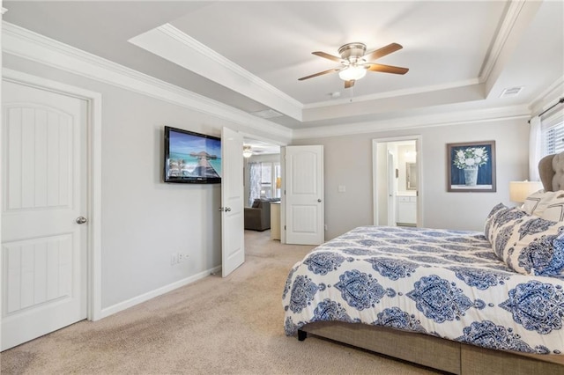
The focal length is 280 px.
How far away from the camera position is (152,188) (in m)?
3.03

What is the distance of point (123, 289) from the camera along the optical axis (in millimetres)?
2746

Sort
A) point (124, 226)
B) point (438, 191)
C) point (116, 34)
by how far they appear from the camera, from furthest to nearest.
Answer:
point (438, 191) → point (124, 226) → point (116, 34)

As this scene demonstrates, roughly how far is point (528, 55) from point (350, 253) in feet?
7.56

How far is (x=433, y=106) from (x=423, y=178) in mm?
1165

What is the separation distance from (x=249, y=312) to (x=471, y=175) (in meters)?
3.87

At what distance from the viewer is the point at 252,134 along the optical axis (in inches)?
181

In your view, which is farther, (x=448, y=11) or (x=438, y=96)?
(x=438, y=96)

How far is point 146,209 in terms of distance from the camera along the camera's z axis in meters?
2.97

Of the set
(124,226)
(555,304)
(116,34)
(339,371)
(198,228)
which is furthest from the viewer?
(198,228)

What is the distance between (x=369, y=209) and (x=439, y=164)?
52.5 inches

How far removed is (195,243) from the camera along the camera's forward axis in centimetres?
355

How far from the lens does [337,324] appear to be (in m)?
2.00

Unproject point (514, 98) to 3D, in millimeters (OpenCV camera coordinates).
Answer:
(2979, -1147, 3650)

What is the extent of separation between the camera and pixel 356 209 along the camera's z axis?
205 inches

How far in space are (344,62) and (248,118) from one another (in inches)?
80.7

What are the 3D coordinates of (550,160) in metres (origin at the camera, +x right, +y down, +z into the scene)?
(2.55, -0.26, 2.71)

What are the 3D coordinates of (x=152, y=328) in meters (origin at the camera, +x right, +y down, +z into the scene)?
(-1.08, 1.17, 2.36)

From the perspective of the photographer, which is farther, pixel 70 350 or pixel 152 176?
pixel 152 176

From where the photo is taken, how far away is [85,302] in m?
2.51

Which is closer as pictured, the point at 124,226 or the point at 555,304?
the point at 555,304

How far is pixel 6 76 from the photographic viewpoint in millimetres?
2027

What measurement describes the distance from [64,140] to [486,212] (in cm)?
532
